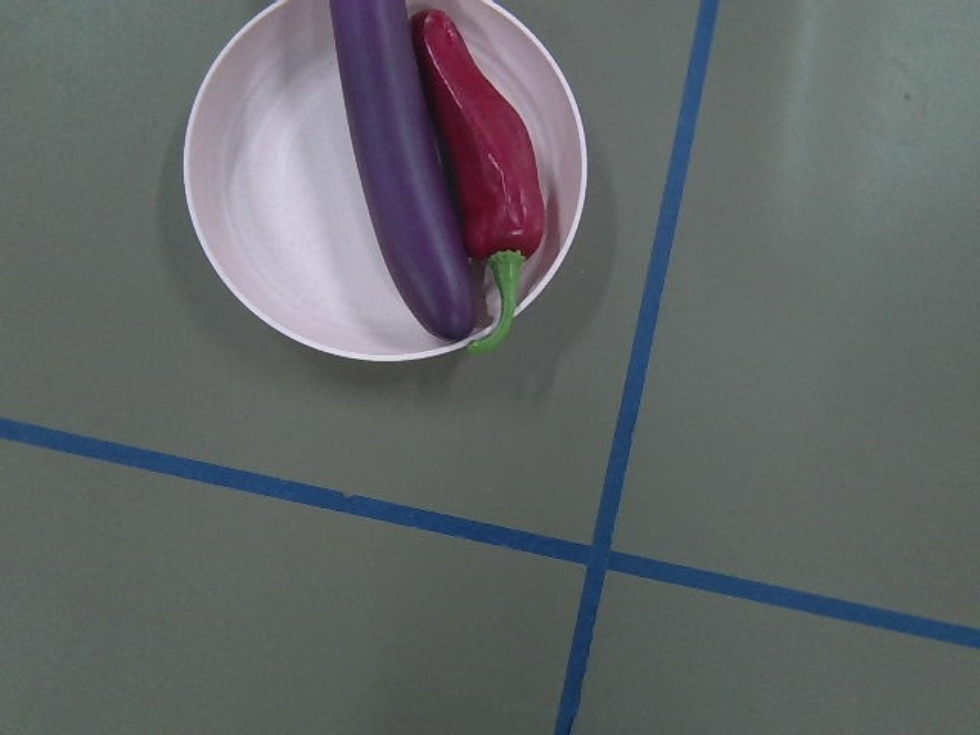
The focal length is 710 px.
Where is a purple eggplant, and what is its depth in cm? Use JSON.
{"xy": [392, 133], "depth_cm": 33.1}
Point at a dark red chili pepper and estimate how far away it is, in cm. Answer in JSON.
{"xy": [481, 129], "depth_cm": 34.4}
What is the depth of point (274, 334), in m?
0.37
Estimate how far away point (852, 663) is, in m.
0.37
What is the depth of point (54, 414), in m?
0.36
